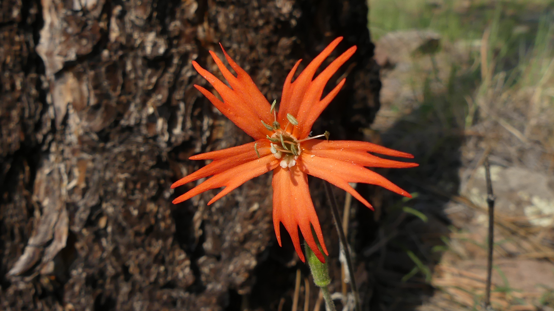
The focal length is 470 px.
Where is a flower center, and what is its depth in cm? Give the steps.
Location: (285, 141)
Edges: (271, 104), (294, 165)
Span in pixels = √((294 − 271)² + (165 − 104)²) = 65 px
Actual span ≈ 1.2 cm
Distance = focal length × actual span / span in pixels = 470 × 1.2 / 65 = 8.7 cm
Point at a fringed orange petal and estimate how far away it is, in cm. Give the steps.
Location: (353, 147)
Edges: (303, 141), (413, 156)
Span in pixels = √((413 − 303)² + (156 − 141)²) = 111 px
Actual span ≈ 1.9 cm
Distance = focal length × actual span / span in pixels = 470 × 1.9 / 111 = 8.0 cm
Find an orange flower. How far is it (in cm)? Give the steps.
Location: (287, 147)
Edges: (194, 85), (409, 196)
Span in pixels = √((409 − 194)² + (196 − 85)²) = 242 px
Actual span ≈ 4.5 cm
Distance = focal length × actual span / span in pixels = 470 × 4.5 / 242 = 8.7 cm
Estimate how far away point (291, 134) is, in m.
0.093
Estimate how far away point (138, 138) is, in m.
0.136
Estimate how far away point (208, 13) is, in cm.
13.2
